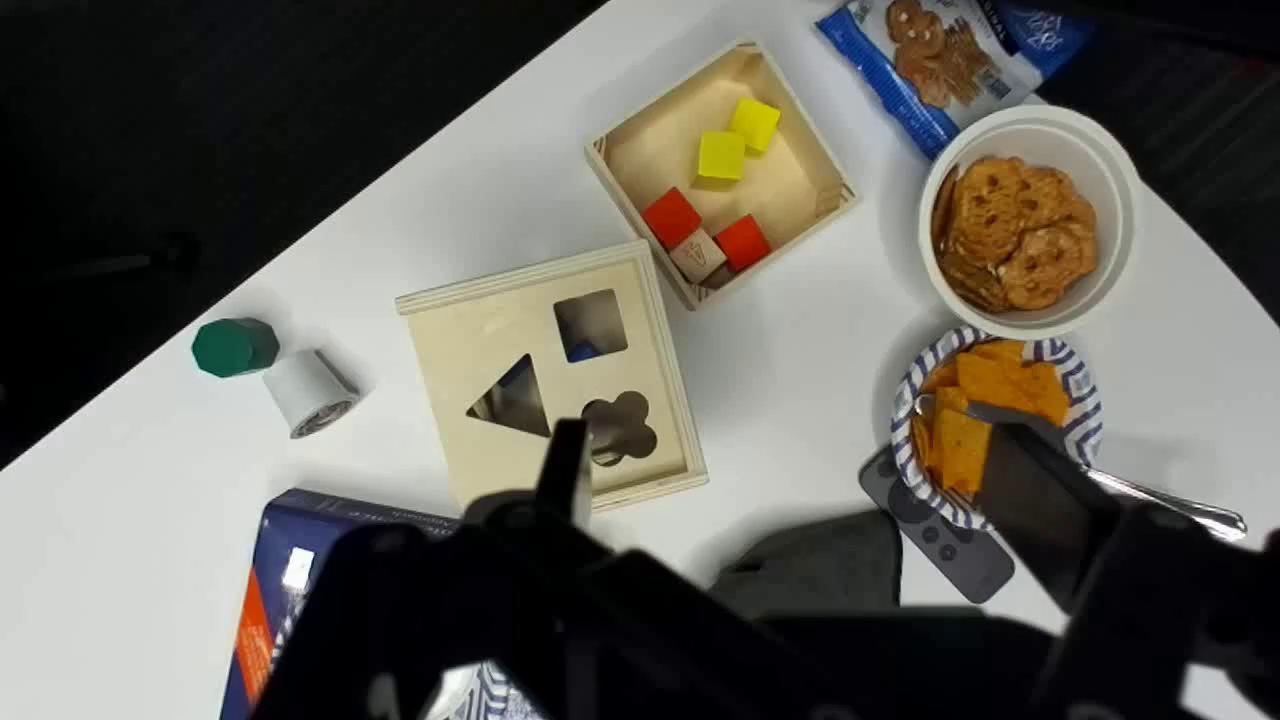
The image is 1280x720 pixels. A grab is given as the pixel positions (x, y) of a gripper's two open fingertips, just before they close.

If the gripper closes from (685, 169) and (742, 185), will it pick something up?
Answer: Yes

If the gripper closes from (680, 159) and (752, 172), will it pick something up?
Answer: Yes

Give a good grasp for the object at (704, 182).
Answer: [[680, 160], [751, 170]]

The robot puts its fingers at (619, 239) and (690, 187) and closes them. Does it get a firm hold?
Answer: Yes

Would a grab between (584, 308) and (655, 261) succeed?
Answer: No

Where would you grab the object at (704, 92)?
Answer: [[623, 243], [694, 194]]

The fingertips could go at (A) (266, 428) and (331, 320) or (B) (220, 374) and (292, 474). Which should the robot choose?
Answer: A

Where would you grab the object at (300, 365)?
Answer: [[306, 330], [309, 454]]

